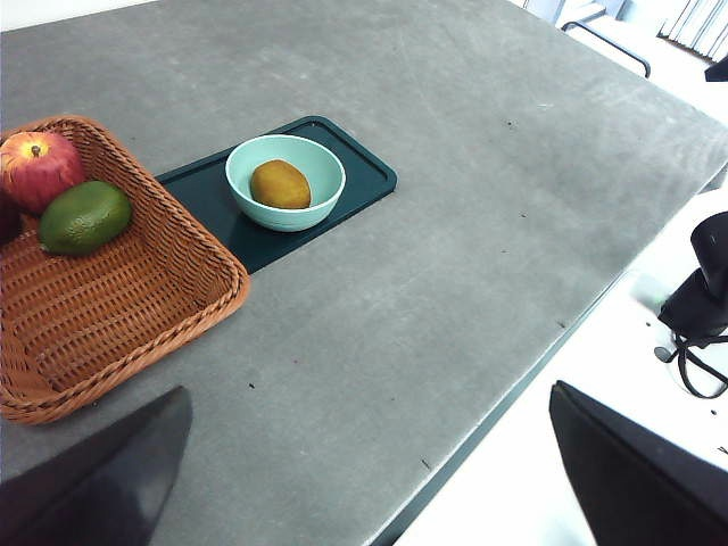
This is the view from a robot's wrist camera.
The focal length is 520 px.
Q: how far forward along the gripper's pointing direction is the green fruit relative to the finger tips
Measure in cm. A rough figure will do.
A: 33 centimetres
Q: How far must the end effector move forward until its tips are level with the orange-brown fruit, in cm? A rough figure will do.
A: 42 centimetres
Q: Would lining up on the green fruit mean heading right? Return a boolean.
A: false
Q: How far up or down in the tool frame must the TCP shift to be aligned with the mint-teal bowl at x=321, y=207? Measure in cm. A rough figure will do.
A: down: 5 centimetres
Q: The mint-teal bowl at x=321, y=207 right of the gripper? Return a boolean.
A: false
